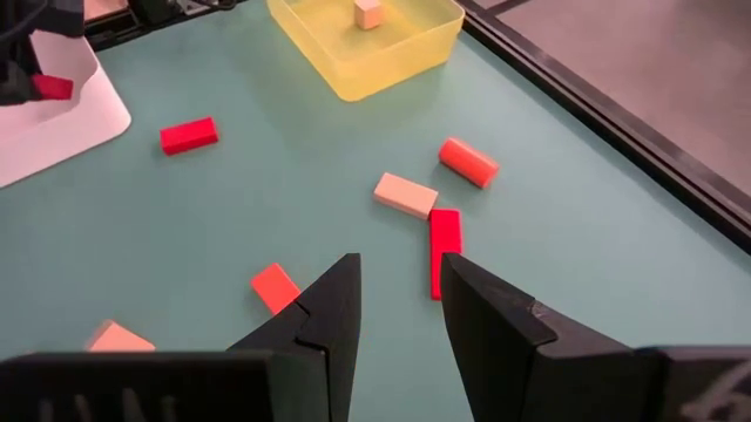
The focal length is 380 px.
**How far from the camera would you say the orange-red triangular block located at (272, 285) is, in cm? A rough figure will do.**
approximately 35 cm

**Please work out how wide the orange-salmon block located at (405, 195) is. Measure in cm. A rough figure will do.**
approximately 3 cm

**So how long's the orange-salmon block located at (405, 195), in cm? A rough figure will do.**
approximately 6 cm

